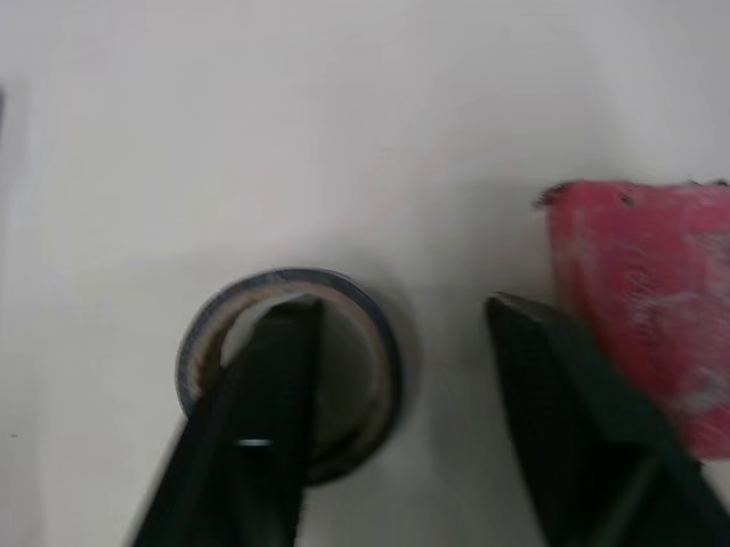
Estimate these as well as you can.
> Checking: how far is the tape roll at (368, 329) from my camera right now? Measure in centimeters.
9.6
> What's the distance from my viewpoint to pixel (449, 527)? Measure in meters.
0.085
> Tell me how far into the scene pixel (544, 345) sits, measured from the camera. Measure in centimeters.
8.0
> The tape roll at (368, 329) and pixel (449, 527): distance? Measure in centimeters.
4.1
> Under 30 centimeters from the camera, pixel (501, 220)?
Yes.
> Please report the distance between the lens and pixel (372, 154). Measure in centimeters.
11.6
